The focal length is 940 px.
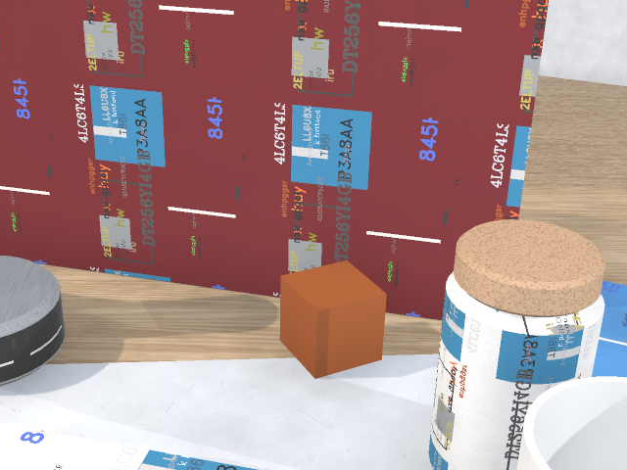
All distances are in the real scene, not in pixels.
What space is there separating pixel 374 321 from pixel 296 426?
0.071 metres

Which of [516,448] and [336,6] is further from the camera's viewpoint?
[336,6]

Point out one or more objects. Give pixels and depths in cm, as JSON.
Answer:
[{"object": "jar", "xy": [510, 336], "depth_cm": 35.3}, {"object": "cube", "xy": [332, 318], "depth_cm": 46.4}]

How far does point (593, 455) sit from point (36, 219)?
0.355 meters

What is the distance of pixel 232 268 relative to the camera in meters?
0.548

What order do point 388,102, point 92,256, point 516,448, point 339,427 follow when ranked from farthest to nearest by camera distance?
1. point 92,256
2. point 388,102
3. point 339,427
4. point 516,448

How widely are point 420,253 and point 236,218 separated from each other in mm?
105

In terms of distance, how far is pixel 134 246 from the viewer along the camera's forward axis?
0.556m

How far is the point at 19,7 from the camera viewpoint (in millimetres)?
505

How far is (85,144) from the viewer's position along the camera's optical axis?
0.533 metres

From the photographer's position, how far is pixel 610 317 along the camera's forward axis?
20.39 inches

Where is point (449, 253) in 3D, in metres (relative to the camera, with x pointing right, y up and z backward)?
(0.073, -0.010, -0.512)

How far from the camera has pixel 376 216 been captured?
0.513 metres

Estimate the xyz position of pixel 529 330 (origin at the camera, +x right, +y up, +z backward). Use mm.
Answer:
(80, -35, -351)

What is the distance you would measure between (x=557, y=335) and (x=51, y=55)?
31.6cm

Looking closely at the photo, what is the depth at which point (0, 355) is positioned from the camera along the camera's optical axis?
1.475 ft

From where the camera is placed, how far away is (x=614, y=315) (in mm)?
520

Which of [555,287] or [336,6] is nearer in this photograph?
[555,287]
